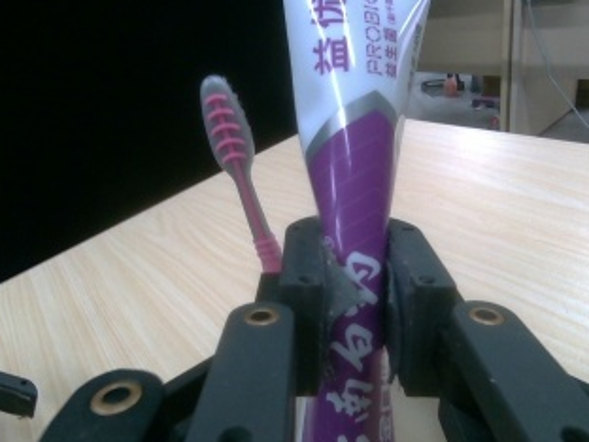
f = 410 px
Compared with the point at (576,159), is the point at (503,57) farther from the camera? Yes or no? Answer: Yes
Find the distance between the point at (282,214) and the camera. [mm] Roughly is fine. Answer in a sentence. Answer: The depth is 426 mm.
Can you measure the point at (503,57) to the point at (401,174) in mm? Roughly is fine. Tell me briefly. Answer: ~1450 mm
How far is the point at (401,174) from where the picture was taken in mm? Roughly is fine. Answer in a sentence. Answer: That's 439 mm.
How far apart are the point at (100,108) and the point at (282,214) in real space, point to point in mm? Roughly is fine. Answer in a sentence. Answer: The distance is about 304 mm.
The point at (348,376) vs the point at (63,48): is the first one farther from the camera? Yes or no? Answer: No
